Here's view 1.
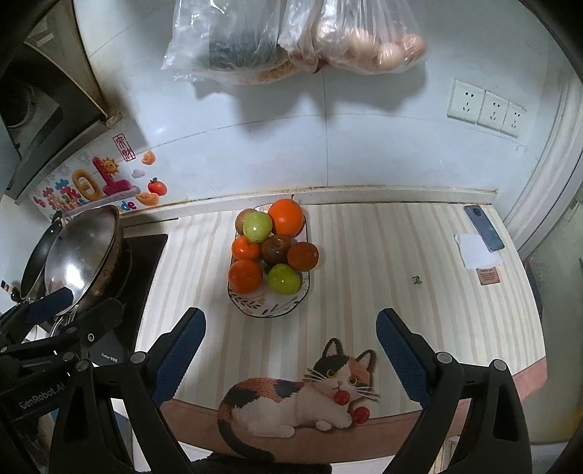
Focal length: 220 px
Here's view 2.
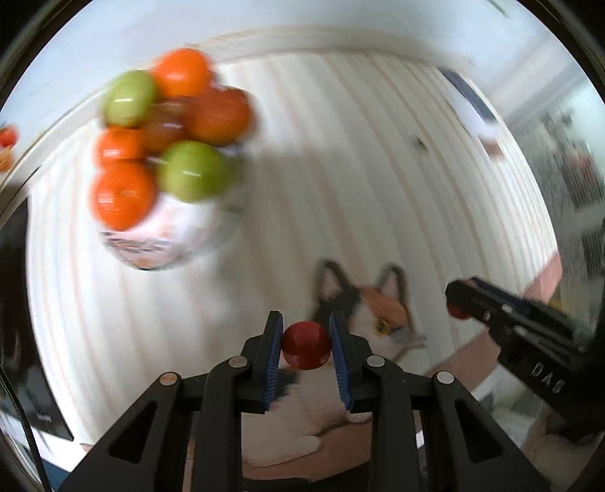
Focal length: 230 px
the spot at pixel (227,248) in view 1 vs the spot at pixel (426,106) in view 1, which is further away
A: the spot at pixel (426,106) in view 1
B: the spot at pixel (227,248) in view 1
B: the spot at pixel (227,248) in view 1
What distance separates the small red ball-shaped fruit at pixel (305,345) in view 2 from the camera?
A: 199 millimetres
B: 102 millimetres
B: 102 millimetres
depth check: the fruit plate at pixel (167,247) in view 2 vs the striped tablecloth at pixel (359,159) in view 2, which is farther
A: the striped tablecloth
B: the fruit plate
A: the striped tablecloth
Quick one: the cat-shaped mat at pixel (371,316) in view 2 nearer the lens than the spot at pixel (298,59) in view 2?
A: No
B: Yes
B: Yes
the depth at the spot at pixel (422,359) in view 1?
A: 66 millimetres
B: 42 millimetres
A: 66 millimetres
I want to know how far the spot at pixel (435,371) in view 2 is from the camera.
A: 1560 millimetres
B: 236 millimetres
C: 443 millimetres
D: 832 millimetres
B: 236 millimetres
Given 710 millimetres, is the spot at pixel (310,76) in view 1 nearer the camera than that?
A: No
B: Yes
B: Yes
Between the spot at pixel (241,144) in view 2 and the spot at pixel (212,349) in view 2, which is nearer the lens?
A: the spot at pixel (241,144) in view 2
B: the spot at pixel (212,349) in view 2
B: the spot at pixel (212,349) in view 2
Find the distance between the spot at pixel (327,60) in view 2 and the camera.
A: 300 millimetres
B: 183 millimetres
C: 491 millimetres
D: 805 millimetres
A: 300 millimetres
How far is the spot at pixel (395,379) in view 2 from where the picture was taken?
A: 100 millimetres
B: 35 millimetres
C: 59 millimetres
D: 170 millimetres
C: 59 millimetres
